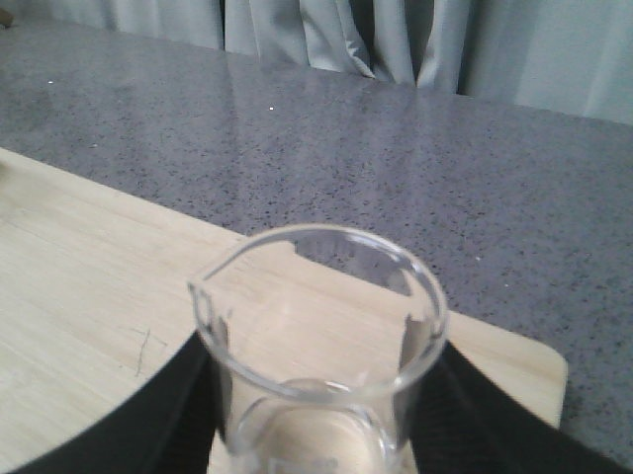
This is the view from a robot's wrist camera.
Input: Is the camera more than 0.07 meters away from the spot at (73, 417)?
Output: Yes
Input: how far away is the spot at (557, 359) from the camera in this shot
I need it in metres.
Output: Approximately 0.163 meters
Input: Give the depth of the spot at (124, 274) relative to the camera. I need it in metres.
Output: Approximately 0.196 meters
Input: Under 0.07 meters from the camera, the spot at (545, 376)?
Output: No
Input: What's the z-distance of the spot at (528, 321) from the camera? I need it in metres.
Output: Approximately 0.205 meters
